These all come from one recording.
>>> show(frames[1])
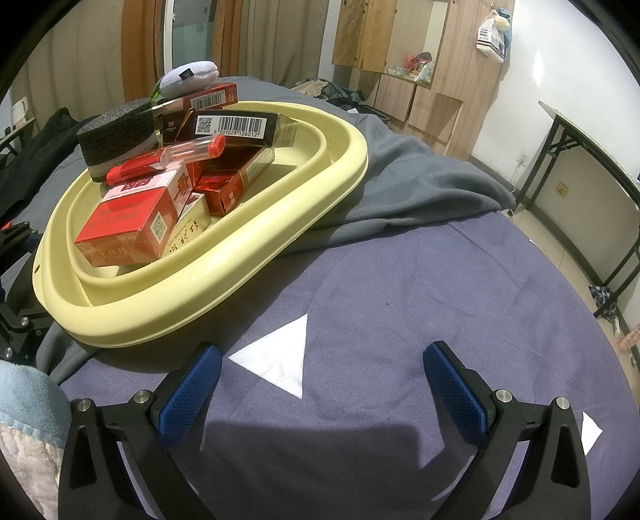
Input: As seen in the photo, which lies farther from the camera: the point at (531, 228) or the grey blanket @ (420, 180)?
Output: The point at (531, 228).
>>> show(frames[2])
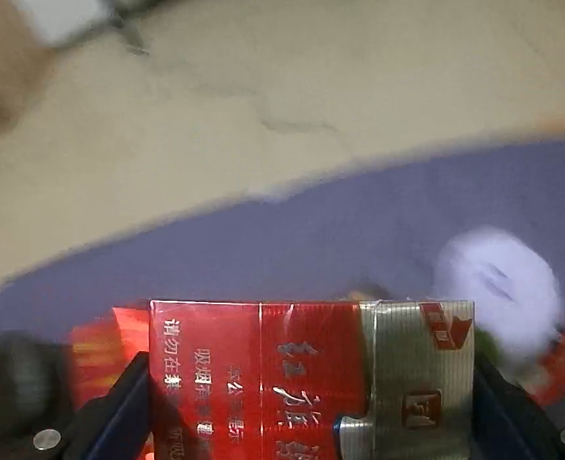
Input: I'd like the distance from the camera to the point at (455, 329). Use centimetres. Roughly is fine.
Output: 10 centimeters.
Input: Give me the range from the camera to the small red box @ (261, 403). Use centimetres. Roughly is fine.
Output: 10 centimeters.
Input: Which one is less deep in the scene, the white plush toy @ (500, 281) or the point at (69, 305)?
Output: The white plush toy @ (500, 281).
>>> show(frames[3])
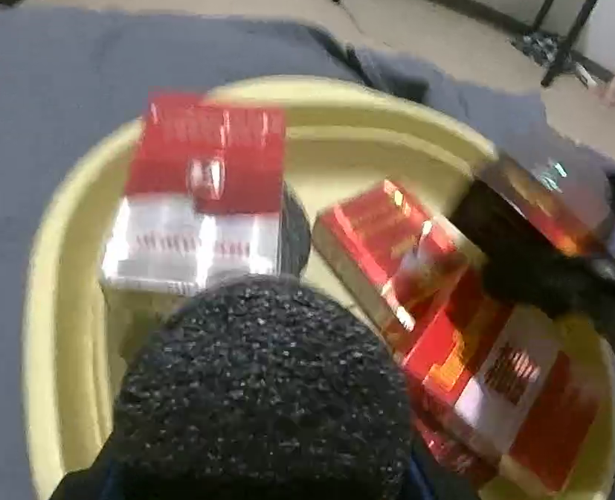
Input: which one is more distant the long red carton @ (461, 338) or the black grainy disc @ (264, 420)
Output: The long red carton.
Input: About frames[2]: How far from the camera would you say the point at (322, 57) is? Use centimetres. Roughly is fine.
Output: 132 centimeters.
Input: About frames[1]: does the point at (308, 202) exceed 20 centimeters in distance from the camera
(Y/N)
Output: N.
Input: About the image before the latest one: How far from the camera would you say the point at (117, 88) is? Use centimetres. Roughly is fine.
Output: 161 centimeters.
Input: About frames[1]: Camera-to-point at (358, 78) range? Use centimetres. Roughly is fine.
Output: 156 centimeters.
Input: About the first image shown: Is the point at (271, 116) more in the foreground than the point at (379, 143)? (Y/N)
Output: Y.
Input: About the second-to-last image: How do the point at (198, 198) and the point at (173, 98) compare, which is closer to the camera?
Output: The point at (198, 198).
